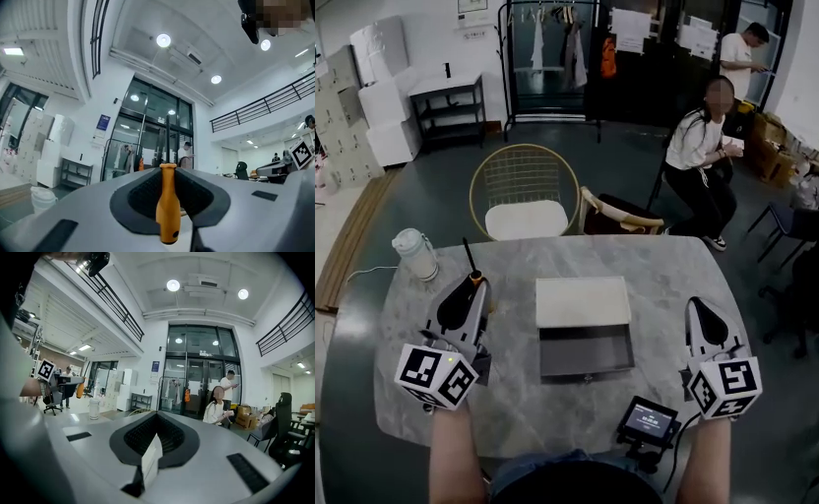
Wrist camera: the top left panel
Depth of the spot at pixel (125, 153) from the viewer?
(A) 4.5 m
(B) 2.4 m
B
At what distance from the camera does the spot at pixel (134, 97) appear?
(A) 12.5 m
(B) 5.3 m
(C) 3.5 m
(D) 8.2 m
C
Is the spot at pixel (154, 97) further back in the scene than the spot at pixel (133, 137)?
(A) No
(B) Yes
B
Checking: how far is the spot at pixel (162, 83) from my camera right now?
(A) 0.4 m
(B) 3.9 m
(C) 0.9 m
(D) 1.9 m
B
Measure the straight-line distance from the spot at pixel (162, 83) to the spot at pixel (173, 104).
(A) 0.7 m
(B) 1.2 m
B
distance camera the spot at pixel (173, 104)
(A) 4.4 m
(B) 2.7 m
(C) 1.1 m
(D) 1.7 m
A
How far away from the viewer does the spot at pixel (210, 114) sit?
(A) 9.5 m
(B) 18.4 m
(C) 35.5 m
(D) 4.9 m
D
